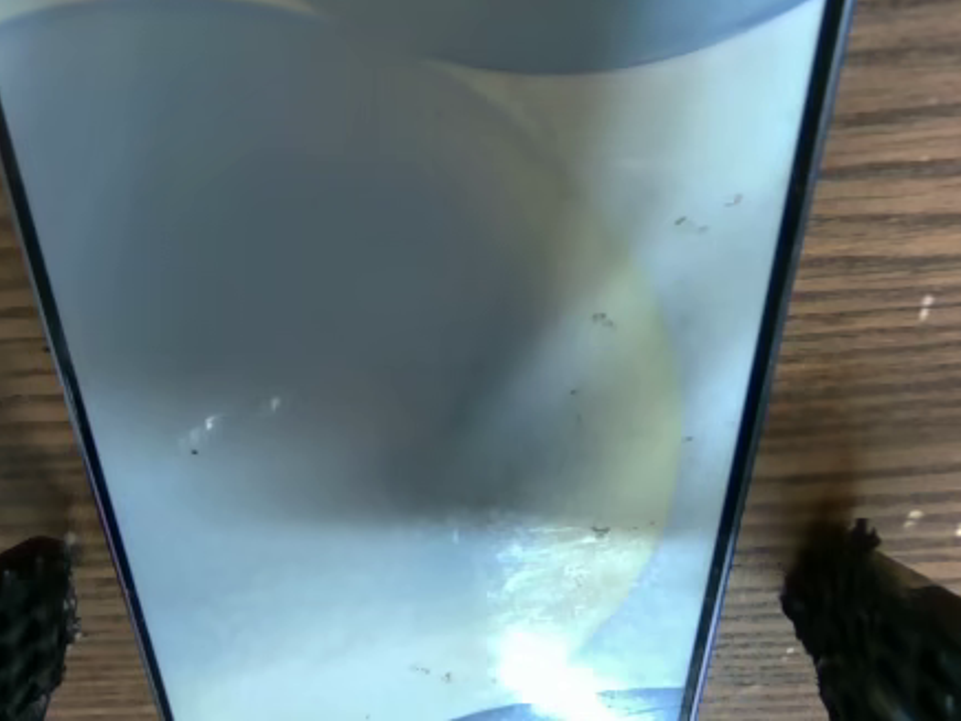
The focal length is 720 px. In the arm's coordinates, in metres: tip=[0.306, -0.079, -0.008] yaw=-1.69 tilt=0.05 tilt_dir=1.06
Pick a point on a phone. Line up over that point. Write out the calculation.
Phone: pixel (408, 157)
Where the gripper would land: (411, 578)
Error right in the picture ≈ -0.001 m
Error up in the picture ≈ 0.056 m
Picture right, in the arm's axes = (cos(yaw), sin(yaw)) = (cos(-1.69), sin(-1.69)) = (-0.119, -0.993)
Picture up, in the arm's axes = (-sin(yaw), cos(yaw)) = (0.993, -0.119)
Move = error right · picture right + error up · picture up = -0.001 · (-0.119, -0.993) + 0.056 · (0.993, -0.119) = (0.056, -0.006) m
New position = tip + move = (0.306, -0.079) + (0.056, -0.006) = (0.362, -0.085) m
Length of the move = √(0.056² + (-0.006)²) = 0.056 m
Lined up before moving (within 0.02 m)? 0.056 ≥ 0.02, so no
